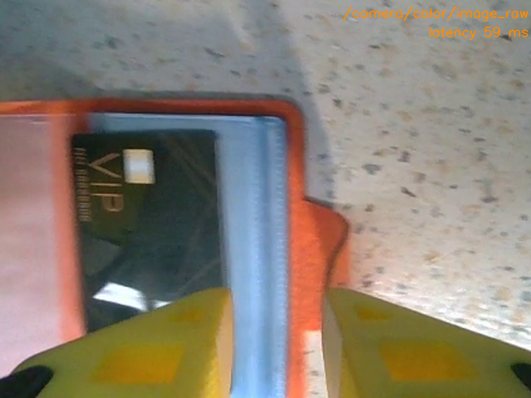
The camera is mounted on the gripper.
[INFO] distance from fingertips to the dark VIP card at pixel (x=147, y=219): 3 in
